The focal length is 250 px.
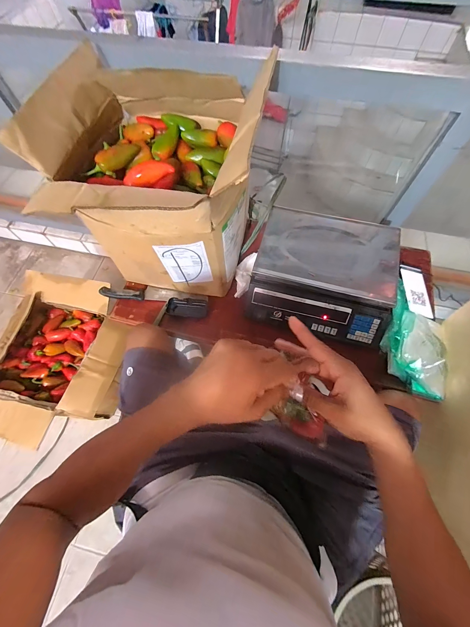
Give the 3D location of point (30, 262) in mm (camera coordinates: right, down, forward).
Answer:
(-1136, -283, 1393)

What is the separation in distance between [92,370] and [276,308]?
586 mm

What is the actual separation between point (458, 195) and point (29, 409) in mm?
2527

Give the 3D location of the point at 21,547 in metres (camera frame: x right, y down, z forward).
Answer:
(-0.198, 0.217, 0.233)

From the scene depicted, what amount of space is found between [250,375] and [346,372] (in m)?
0.12

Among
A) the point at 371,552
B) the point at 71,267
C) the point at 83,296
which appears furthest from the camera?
the point at 71,267

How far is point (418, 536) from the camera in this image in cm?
26.1

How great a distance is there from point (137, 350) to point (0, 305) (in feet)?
3.95

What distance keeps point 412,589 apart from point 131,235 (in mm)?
629

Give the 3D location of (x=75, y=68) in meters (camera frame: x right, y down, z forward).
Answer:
(-0.303, -0.465, 0.475)

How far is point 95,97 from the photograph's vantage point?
513 millimetres

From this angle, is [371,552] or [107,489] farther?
[371,552]

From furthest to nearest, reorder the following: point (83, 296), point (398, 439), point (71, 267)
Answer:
point (71, 267) → point (83, 296) → point (398, 439)

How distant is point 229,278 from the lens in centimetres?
67.4

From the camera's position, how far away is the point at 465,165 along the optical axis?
160.0 cm

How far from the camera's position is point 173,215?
43.6cm

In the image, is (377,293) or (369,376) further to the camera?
(369,376)

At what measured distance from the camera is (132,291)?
0.70 metres

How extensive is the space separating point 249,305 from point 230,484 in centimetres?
40.1

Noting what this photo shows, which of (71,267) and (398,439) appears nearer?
(398,439)

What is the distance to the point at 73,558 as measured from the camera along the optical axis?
486 millimetres

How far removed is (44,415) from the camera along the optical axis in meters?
0.70

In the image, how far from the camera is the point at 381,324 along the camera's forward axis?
1.993ft
